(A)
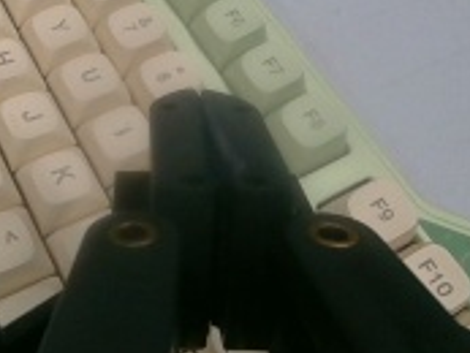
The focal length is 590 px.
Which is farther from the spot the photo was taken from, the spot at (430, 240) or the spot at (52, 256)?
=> spot at (430, 240)
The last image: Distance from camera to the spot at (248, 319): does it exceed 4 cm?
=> Yes
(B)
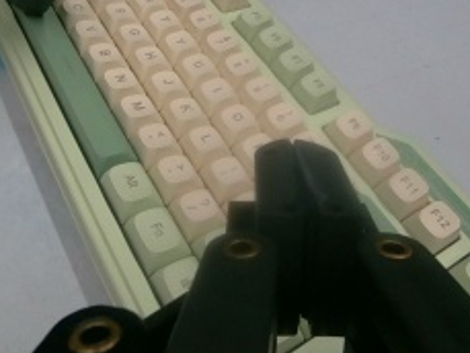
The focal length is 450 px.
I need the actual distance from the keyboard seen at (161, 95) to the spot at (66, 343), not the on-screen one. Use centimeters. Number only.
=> 15.8
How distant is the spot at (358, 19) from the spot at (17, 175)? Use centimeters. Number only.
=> 25.9
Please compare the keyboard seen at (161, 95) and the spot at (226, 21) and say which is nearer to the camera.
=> keyboard seen at (161, 95)
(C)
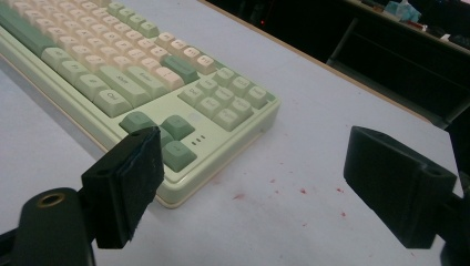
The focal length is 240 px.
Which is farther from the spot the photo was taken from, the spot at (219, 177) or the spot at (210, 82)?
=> spot at (210, 82)
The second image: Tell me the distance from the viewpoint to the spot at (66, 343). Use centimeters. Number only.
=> 5.9
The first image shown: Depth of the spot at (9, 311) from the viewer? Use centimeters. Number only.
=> 12.0
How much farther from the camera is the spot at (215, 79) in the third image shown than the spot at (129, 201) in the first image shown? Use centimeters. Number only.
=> 14.9
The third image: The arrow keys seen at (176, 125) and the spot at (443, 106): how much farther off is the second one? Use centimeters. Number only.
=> 122.4
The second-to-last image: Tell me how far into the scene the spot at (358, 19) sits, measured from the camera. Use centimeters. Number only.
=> 33.2
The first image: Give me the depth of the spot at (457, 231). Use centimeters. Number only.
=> 16.3
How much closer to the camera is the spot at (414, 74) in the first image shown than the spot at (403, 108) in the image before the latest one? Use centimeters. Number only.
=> 4.3
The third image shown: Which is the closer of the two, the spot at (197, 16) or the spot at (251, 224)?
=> spot at (251, 224)
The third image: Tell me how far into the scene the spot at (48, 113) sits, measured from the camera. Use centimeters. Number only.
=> 18.3
